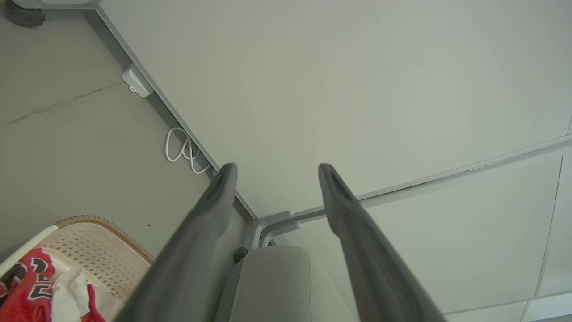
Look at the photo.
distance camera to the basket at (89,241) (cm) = 35.6
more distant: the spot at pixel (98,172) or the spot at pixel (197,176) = spot at pixel (197,176)
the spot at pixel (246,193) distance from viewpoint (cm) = 90.2
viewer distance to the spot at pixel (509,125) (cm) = 66.8
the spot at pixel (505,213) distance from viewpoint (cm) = 84.9
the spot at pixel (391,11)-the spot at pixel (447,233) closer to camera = spot at pixel (391,11)
